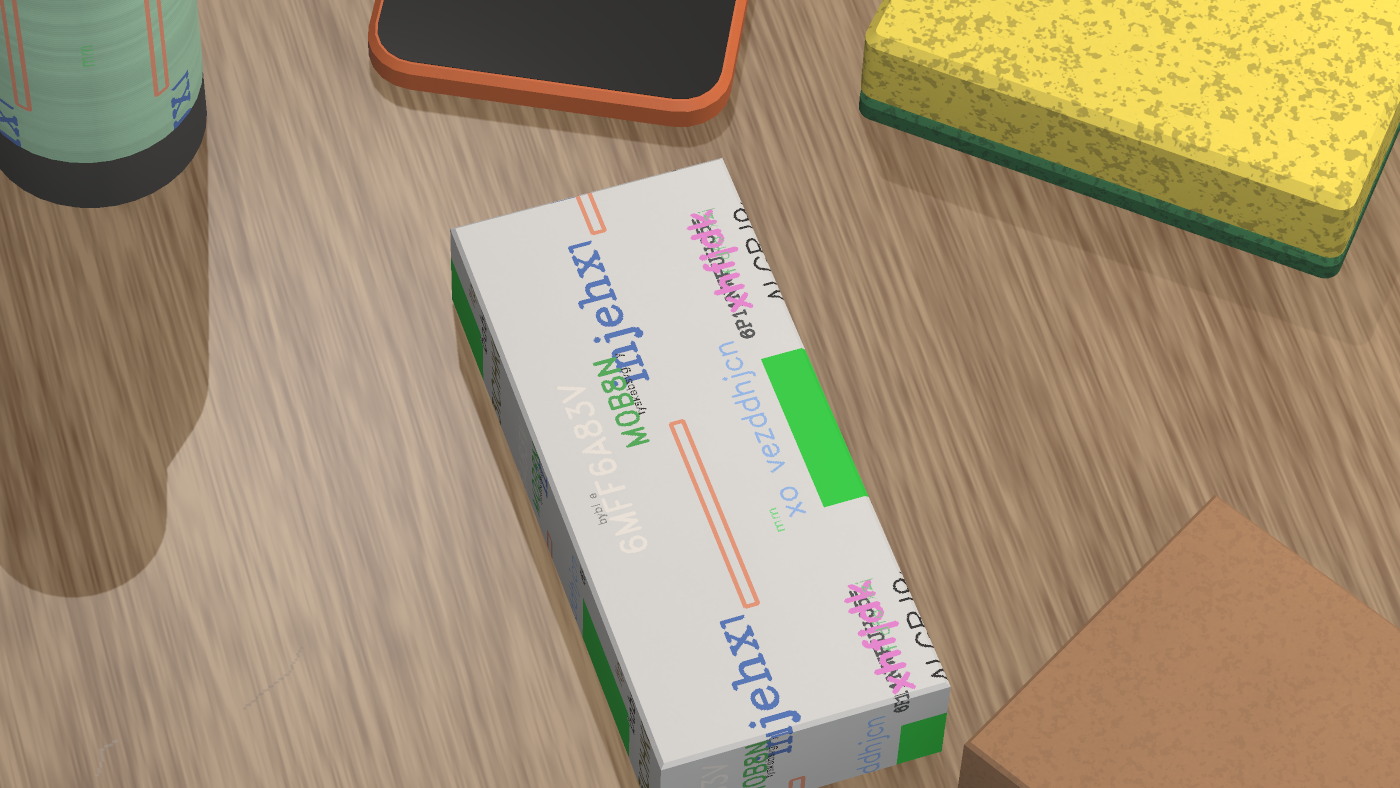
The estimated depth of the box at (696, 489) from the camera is 88.7 centimetres.
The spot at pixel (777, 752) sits 86.4 centimetres from the camera.
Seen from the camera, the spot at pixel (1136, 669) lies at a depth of 87.1 centimetres.
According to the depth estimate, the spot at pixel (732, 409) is 89.7 centimetres from the camera.
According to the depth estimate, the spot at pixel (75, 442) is 91.9 centimetres from the camera.
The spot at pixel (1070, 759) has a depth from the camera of 86.0 centimetres.
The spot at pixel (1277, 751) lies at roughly 86.2 centimetres from the camera.
